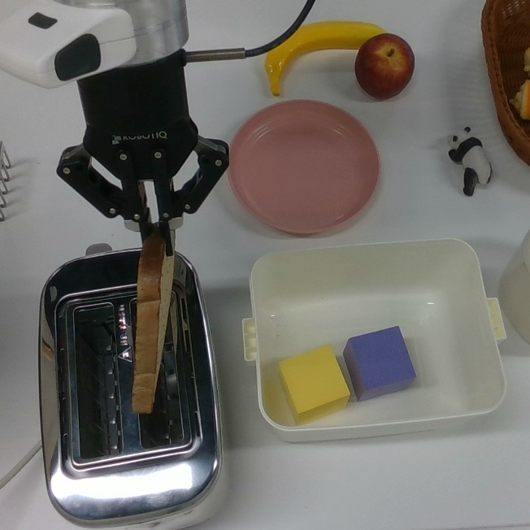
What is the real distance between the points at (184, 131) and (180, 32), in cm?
7.9
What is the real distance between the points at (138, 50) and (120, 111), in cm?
4.9
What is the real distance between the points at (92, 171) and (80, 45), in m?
0.139
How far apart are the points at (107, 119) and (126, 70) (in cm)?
3.7
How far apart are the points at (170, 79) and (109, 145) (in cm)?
7.6
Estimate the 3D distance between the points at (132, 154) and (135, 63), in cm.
8.2
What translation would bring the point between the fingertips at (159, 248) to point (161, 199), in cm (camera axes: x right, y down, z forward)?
0.9, -3.9, -4.4
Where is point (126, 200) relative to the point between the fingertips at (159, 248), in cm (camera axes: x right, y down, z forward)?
-1.8, -3.8, -4.6
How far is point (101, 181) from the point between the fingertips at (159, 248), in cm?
7.8
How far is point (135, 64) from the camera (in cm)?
47.8
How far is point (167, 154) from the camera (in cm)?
54.1
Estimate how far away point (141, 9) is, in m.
0.445
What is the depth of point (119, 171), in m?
0.540
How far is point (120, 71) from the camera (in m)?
0.482
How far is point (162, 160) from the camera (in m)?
0.535
